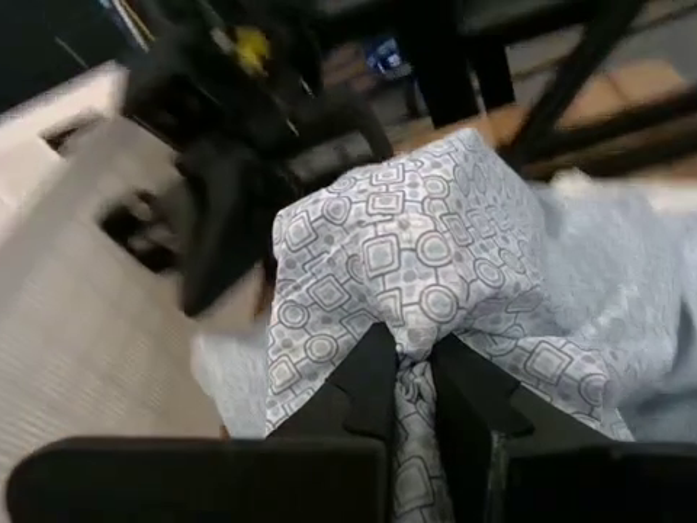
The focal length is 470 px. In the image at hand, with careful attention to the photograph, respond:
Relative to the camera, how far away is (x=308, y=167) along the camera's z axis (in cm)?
24.1

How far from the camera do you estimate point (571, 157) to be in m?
0.443

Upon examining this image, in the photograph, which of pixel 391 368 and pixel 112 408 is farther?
pixel 112 408

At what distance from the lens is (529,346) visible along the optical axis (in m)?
0.099

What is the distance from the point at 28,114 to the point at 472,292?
0.534 metres

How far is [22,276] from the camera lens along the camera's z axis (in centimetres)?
22.0

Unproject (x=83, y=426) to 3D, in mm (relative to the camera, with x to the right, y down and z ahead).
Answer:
(-126, 78, 222)

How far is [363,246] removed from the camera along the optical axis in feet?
0.338

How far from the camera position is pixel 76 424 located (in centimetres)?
21.8

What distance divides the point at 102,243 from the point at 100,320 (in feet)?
0.147

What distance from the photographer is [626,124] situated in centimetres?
43.7

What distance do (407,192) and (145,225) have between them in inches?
8.25

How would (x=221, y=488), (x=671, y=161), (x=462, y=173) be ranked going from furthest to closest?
(x=671, y=161)
(x=462, y=173)
(x=221, y=488)

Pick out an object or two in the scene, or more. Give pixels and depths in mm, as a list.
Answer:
- pale blue garment (465,276): 93 mm

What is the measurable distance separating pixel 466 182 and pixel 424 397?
0.051 m

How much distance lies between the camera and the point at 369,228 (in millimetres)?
105

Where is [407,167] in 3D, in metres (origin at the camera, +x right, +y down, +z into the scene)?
(0.014, -0.022, 0.113)
